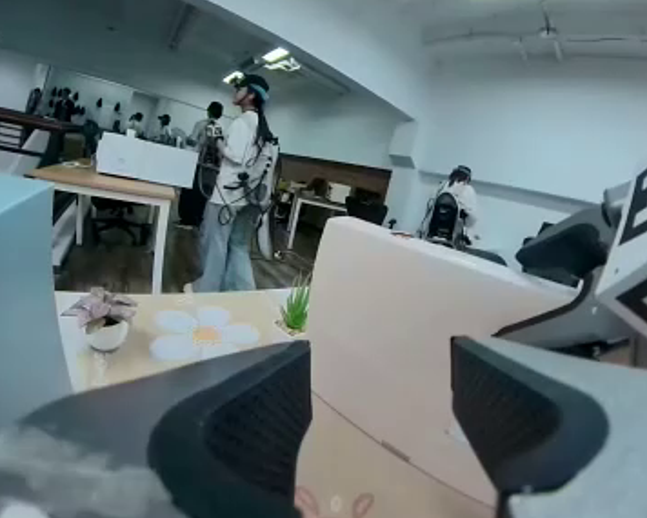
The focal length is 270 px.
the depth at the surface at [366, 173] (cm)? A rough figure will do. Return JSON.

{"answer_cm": 407}

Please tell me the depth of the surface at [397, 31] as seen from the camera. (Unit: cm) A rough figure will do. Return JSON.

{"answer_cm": 235}

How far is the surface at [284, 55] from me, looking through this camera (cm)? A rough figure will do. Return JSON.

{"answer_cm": 347}

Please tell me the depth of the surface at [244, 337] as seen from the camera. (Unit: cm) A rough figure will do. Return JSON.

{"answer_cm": 46}

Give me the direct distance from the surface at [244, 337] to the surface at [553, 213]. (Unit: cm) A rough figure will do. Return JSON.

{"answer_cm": 294}

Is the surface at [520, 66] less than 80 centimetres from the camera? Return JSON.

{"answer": false}

